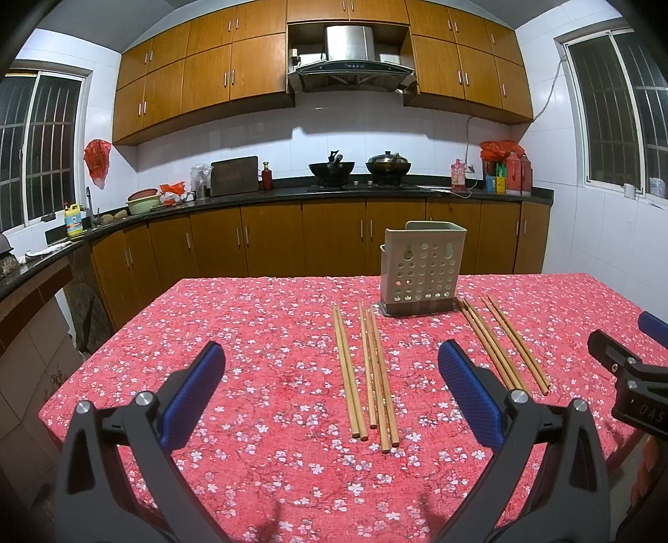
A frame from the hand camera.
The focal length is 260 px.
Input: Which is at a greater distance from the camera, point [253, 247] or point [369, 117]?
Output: point [369, 117]
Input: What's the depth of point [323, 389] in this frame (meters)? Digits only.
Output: 0.27
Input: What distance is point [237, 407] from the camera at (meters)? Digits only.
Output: 0.24
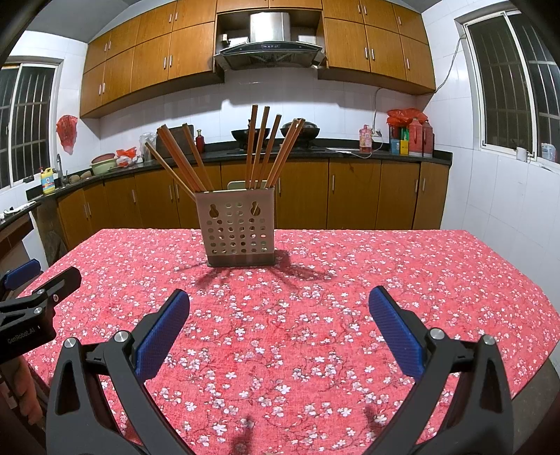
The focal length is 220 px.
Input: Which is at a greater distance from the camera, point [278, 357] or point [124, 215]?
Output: point [124, 215]
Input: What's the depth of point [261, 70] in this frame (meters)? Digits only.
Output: 1.66
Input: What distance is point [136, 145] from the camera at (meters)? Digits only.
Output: 1.86
